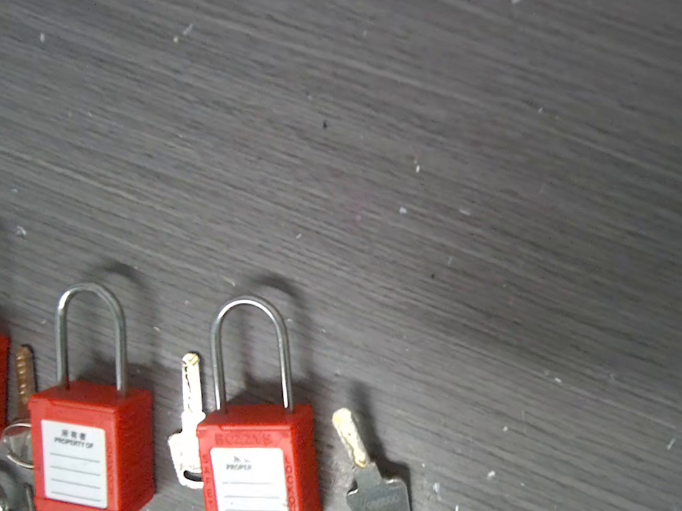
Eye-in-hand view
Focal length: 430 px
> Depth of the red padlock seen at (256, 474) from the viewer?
150 mm
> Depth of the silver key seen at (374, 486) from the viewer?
158 mm
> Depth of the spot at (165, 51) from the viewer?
175 mm
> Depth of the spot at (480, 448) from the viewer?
147 mm
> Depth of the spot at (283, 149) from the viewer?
164 mm
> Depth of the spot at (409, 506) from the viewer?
155 mm
